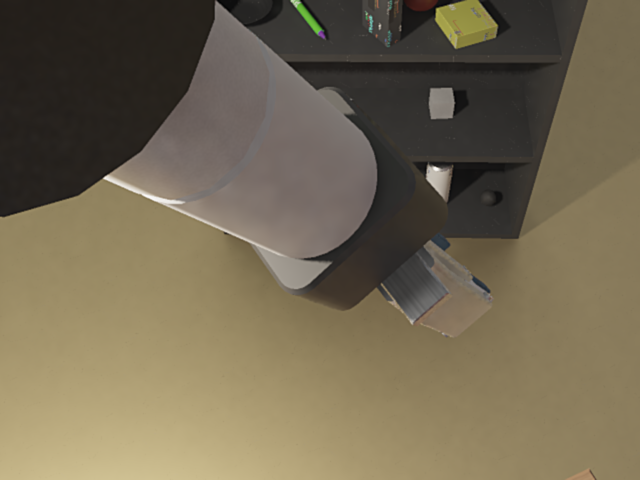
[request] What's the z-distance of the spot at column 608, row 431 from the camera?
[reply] approx. 146 centimetres
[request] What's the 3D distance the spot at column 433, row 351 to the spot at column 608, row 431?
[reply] approx. 35 centimetres
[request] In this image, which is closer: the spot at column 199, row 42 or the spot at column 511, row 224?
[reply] the spot at column 199, row 42
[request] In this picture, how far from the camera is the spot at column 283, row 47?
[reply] approx. 133 centimetres
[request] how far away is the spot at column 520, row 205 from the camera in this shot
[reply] approx. 162 centimetres
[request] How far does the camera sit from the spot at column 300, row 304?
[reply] approx. 164 centimetres
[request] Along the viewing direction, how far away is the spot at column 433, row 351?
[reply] approx. 157 centimetres
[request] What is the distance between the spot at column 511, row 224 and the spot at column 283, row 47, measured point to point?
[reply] approx. 68 centimetres
